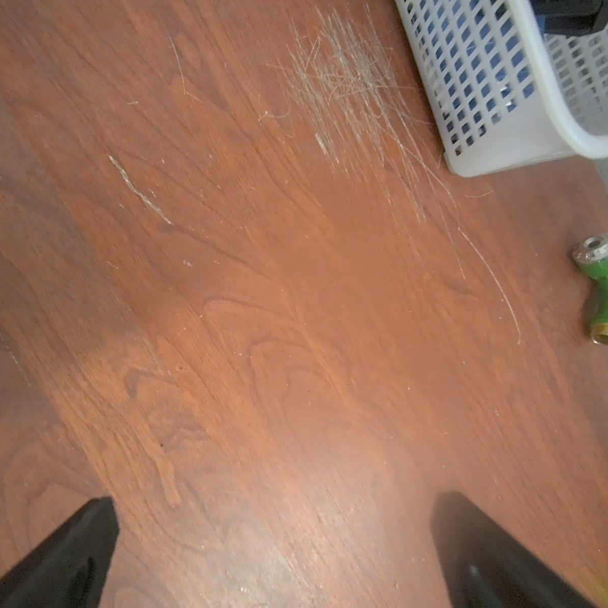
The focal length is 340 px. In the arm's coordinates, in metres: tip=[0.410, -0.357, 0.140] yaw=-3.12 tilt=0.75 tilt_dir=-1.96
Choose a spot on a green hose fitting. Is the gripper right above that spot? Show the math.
Green hose fitting: at (604, 285)
Spot straight below the gripper: (209, 437)
Error right in the picture ≈ 0.403 m
Error up in the picture ≈ 0.125 m
Picture right, in the arm's axes = (cos(yaw), sin(yaw)) = (cos(-3.12), sin(-3.12)) = (-1.000, -0.022)
Picture up, in the arm's axes = (-sin(yaw), cos(yaw)) = (0.022, -1.000)
Move = error right * picture right + error up * picture up = 0.403 * (-1.000, -0.022) + 0.125 * (0.022, -1.000) = (-0.400, -0.134) m
Target = tip + move = (0.410, -0.357) + (-0.400, -0.134) = (0.010, -0.491) m
Length of the move = sqrt((-0.400)^2 + (-0.134)^2) = 0.422 m
Lined up (within 0.02 m)? 0.422 >= 0.02, so no
